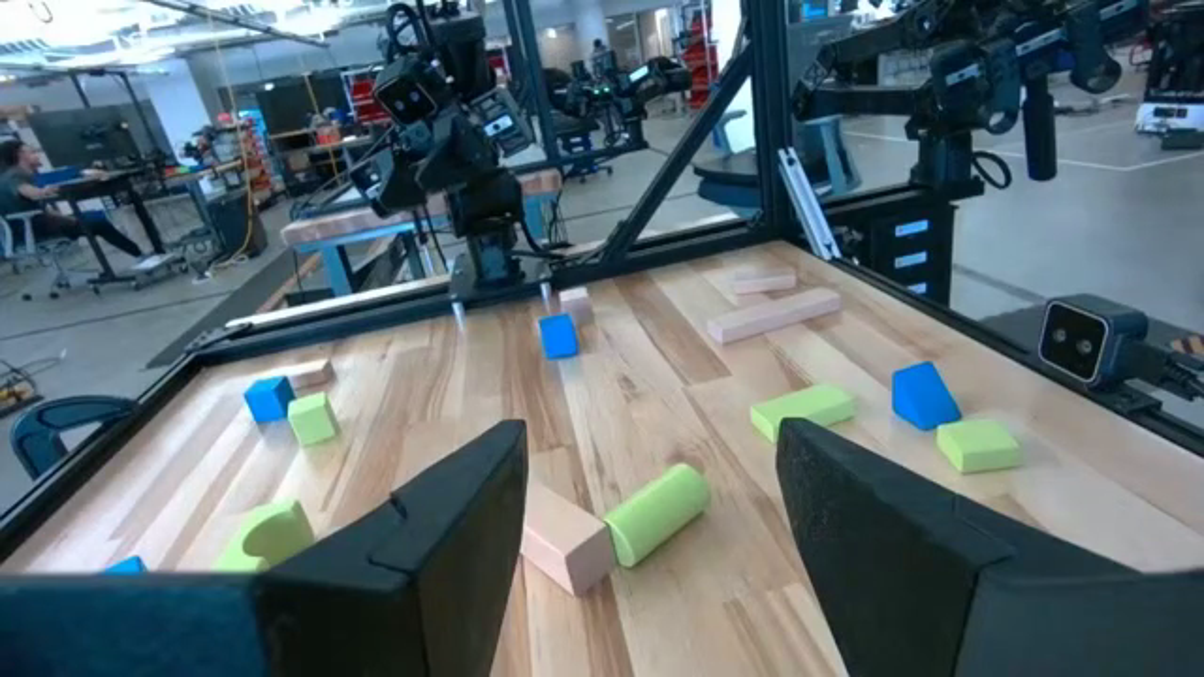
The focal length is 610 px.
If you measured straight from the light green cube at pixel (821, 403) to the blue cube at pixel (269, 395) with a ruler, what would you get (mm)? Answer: Around 473 millimeters
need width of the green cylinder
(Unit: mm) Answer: Around 28 millimeters
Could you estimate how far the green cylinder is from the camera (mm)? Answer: Around 324 millimeters
